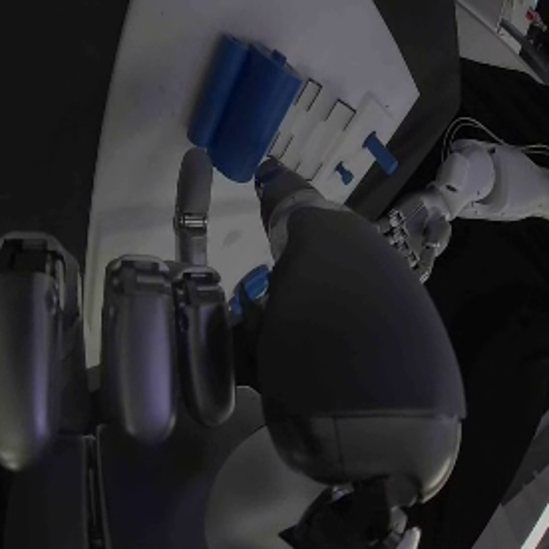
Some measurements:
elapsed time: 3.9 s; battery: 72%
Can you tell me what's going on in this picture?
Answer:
A dark robotic hand reaches toward a blue object on a pale table, with a second, lighter robotic hand off to the right.
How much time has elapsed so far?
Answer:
So far, 3.9 s have elapsed.
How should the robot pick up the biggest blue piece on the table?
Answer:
Pinch it gently by its sides.
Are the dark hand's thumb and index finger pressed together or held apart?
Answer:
They are held apart at the tips.
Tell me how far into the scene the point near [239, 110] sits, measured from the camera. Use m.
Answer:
0.119 meters
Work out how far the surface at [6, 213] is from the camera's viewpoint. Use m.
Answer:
0.088 meters
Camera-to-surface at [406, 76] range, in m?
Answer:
0.252 meters
